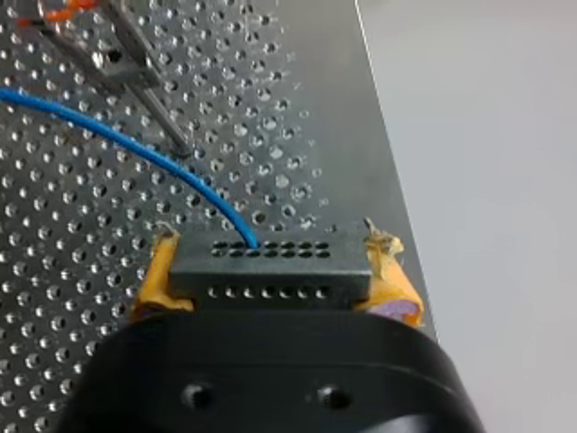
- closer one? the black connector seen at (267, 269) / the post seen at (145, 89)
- the black connector
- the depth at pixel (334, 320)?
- 0.087 meters
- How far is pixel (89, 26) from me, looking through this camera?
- 0.393 meters
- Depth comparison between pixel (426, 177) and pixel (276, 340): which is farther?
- pixel (426, 177)
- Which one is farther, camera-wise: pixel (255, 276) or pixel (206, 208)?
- pixel (206, 208)
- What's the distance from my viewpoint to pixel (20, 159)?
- 0.372 meters
